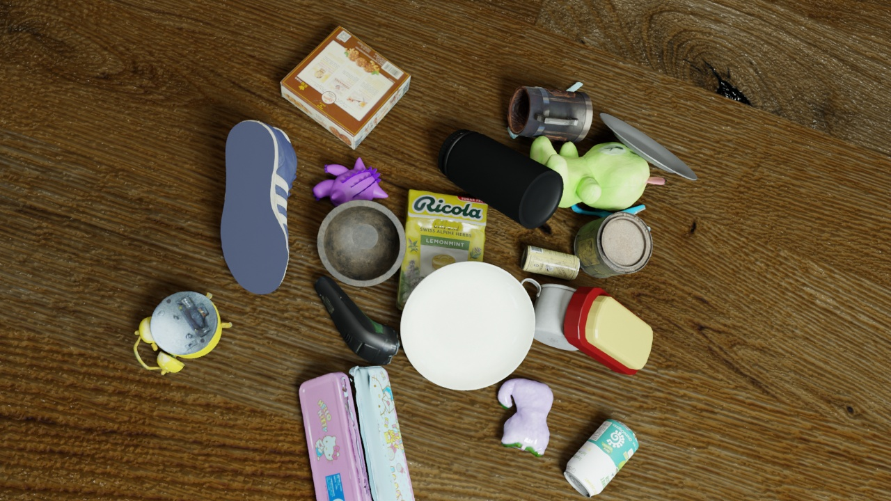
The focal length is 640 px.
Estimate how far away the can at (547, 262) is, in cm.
94.9
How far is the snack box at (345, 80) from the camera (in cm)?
98.8
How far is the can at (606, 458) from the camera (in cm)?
85.9
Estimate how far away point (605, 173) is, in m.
0.916
